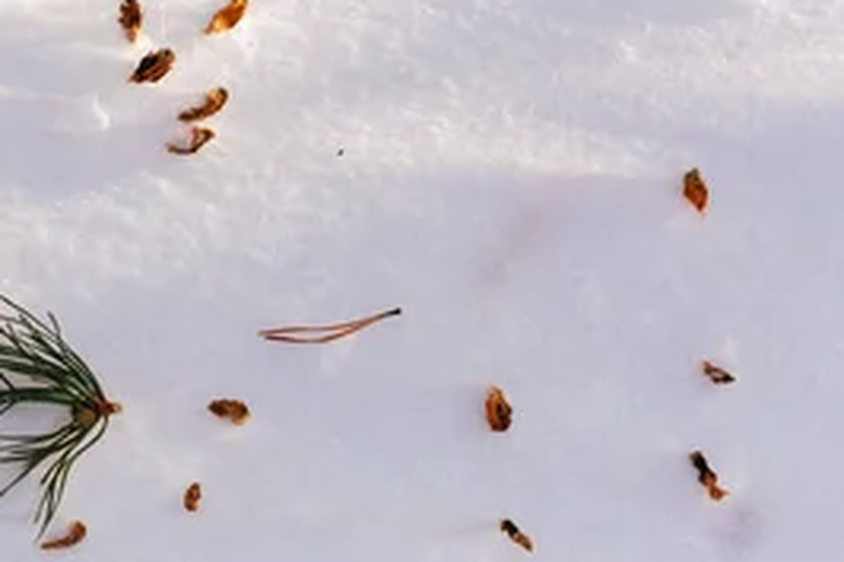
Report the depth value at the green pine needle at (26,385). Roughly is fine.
approx. 0.48 meters
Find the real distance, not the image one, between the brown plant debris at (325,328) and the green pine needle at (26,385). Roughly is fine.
approx. 0.07 meters
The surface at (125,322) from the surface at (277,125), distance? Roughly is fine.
approx. 0.06 meters
